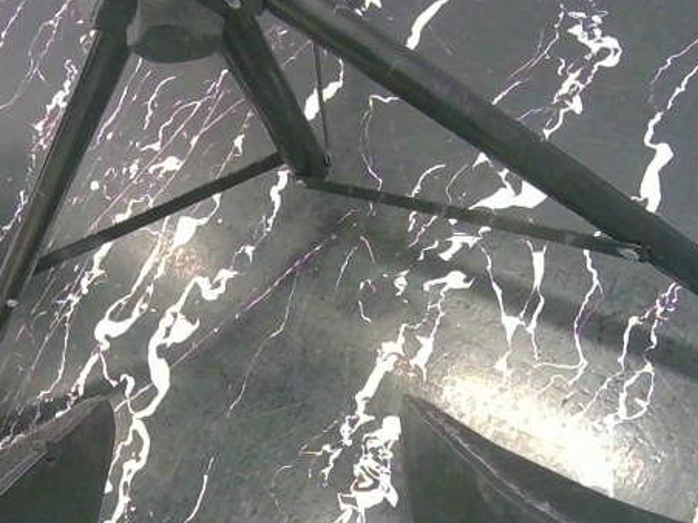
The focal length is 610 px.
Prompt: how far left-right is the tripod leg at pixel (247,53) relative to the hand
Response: left 0.003 m

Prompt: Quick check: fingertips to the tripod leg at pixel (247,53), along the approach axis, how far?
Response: 0.126 m

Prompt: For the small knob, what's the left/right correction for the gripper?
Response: left 0.023 m

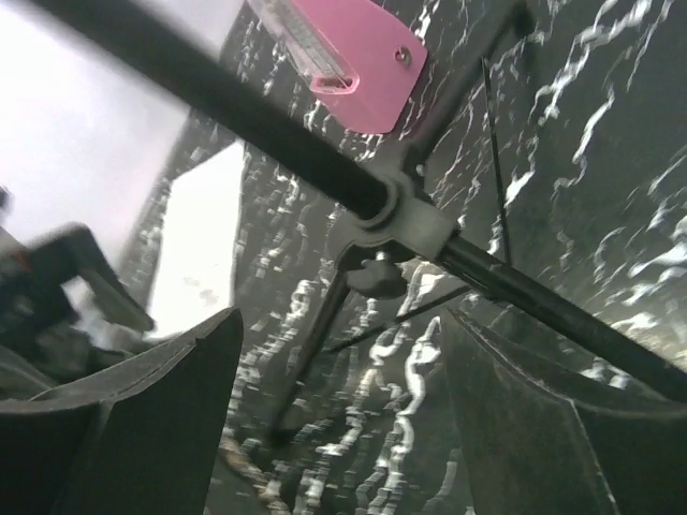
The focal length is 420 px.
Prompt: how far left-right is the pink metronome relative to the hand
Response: right 0.013 m

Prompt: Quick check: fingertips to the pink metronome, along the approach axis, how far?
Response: 0.339 m

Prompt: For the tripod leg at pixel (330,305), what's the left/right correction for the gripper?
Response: left 0.007 m

